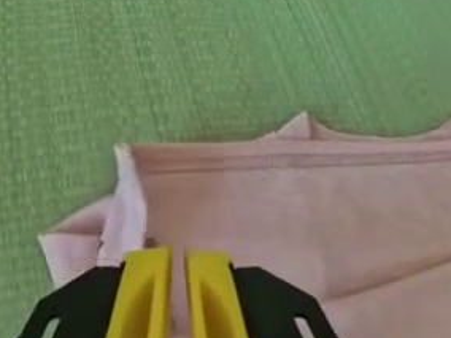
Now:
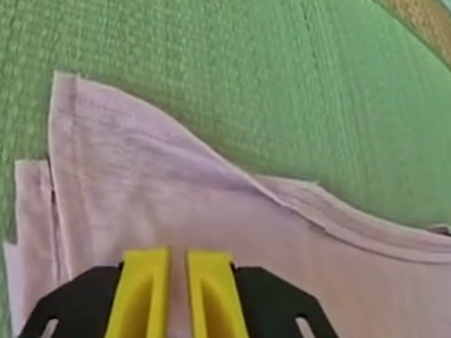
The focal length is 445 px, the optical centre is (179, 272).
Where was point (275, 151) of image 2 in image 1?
[258, 98]
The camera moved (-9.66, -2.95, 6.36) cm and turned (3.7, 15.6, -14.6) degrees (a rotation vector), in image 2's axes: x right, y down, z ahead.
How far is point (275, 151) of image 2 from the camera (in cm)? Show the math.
In image 1: (258, 98)
Lens distortion: too large to triangulate
Depth by eye ~ 43.1 cm
